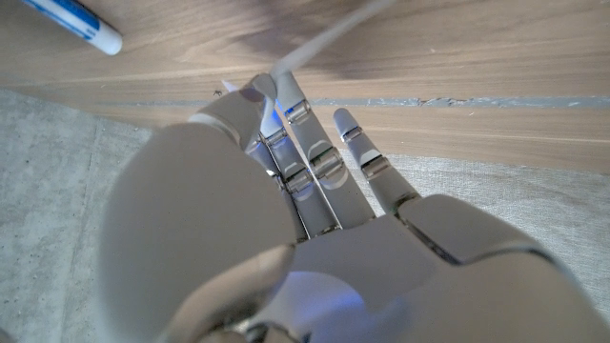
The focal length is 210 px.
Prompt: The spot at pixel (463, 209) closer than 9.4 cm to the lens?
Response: yes

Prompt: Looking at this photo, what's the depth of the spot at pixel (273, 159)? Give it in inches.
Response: 4.9 in

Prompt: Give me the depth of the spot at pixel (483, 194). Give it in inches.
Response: 15.1 in

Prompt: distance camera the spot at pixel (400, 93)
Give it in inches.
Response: 7.6 in

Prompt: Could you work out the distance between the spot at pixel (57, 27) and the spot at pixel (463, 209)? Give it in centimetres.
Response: 31.9 cm

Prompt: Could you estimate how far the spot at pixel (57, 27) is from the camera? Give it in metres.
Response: 0.187 m

